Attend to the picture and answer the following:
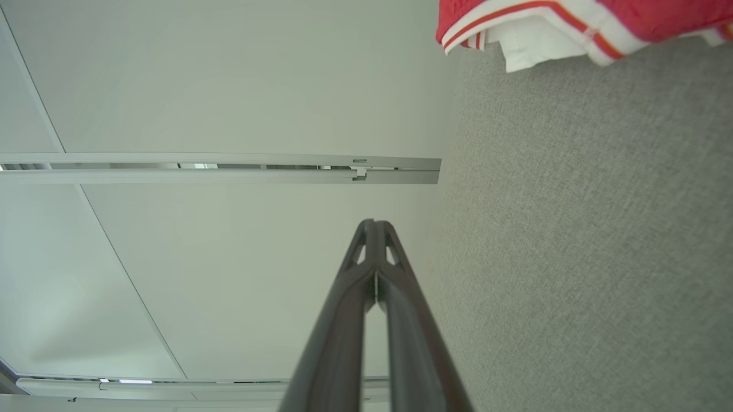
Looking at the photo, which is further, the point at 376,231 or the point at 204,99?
the point at 204,99

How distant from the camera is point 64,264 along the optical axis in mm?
724

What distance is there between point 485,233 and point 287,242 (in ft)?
1.894

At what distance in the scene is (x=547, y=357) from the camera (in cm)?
18.8

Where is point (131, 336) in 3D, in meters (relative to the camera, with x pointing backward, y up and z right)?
(-0.834, -0.404, -0.709)

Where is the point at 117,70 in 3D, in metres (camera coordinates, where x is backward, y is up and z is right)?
(-0.551, 0.270, -0.502)

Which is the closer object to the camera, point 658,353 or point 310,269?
point 658,353

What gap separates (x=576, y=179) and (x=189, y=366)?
115.3cm

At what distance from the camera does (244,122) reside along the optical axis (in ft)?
2.020

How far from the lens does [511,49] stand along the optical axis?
0.177 metres

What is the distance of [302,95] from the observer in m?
0.598

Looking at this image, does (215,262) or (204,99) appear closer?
(204,99)

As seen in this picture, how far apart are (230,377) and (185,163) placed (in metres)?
0.736

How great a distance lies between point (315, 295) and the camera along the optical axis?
0.824 metres

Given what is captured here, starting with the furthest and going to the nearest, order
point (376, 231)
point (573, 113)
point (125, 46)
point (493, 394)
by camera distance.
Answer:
point (125, 46) → point (493, 394) → point (573, 113) → point (376, 231)

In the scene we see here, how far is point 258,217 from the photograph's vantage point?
0.711 meters

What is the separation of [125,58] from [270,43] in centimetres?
29.1

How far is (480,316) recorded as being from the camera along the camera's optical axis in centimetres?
28.8

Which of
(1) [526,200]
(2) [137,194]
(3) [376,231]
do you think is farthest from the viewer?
(2) [137,194]

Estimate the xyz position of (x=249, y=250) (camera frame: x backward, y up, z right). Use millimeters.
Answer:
(-742, -122, -303)

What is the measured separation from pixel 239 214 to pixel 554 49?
70.2 centimetres

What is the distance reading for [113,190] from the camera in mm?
653

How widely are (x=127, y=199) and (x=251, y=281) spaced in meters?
0.360
